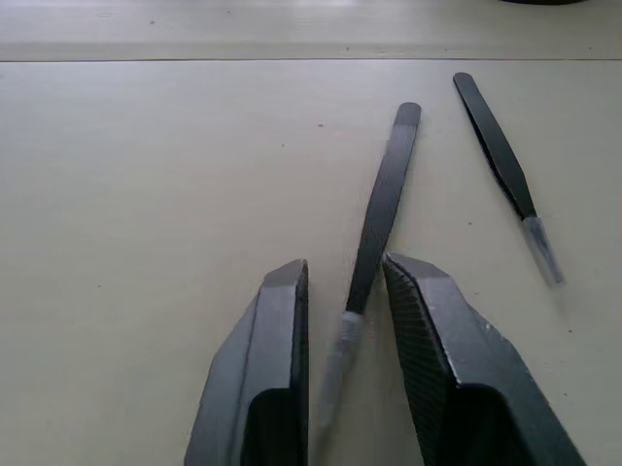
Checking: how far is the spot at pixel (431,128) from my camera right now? About 13.7 cm.
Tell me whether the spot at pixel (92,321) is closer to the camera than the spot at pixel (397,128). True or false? True.
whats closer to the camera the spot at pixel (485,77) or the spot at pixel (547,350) The spot at pixel (547,350).
